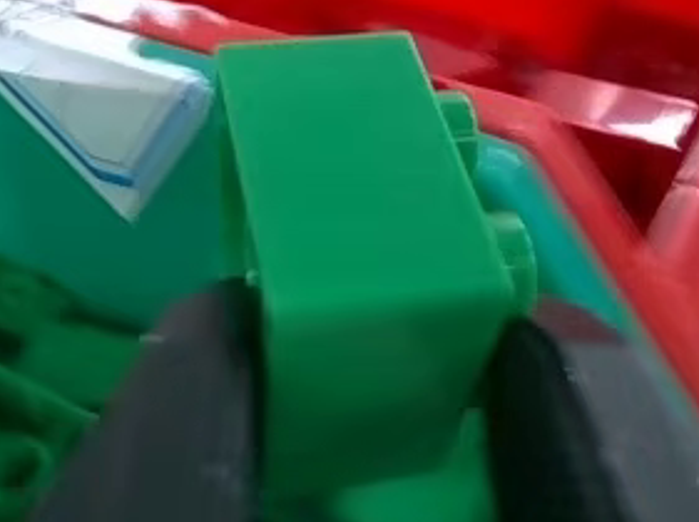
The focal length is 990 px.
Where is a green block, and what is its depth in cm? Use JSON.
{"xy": [361, 234], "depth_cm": 8.5}
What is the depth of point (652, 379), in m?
0.076
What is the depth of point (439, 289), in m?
0.082
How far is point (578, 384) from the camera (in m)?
0.075
